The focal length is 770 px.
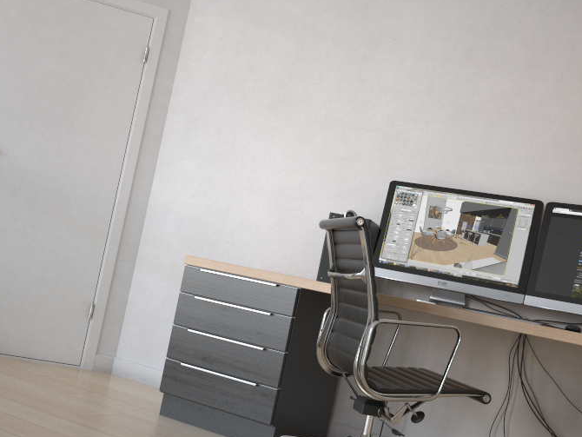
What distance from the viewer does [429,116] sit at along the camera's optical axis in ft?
12.3

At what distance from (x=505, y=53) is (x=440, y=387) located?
5.72 feet

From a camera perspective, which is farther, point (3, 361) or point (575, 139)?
point (3, 361)

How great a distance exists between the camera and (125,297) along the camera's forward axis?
4510mm

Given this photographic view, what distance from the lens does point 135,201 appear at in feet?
14.9

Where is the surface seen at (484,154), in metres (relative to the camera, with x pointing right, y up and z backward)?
(0.90, 0.30, -3.56)

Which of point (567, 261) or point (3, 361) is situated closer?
point (567, 261)

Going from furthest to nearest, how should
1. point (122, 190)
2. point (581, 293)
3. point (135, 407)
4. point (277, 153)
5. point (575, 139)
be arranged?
point (122, 190)
point (277, 153)
point (135, 407)
point (575, 139)
point (581, 293)

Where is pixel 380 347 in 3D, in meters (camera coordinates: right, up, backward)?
(0.43, -0.62, -3.66)

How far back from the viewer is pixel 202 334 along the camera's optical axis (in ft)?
11.3

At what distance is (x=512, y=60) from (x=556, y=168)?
0.57m

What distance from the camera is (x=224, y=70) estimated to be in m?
4.43

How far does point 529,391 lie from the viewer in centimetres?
327

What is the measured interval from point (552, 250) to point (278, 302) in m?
1.19

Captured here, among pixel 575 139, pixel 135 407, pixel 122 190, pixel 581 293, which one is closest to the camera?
pixel 581 293

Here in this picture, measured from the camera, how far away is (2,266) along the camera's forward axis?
4.36 metres

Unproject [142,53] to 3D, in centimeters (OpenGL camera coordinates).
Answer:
(-86, 95, -457)

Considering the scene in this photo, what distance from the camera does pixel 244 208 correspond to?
4.20 m

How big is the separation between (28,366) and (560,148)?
2.95m

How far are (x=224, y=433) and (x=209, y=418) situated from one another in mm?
102

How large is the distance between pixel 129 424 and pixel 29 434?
54cm

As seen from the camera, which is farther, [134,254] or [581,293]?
[134,254]

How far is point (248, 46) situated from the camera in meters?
4.37
